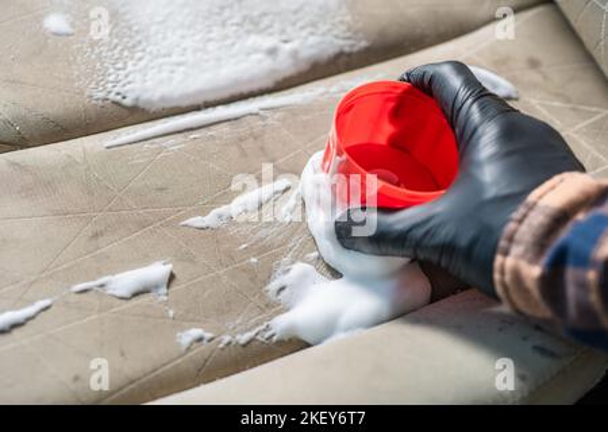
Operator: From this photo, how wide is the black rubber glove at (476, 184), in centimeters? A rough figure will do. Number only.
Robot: 10
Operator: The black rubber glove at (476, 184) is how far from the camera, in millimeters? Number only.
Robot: 624
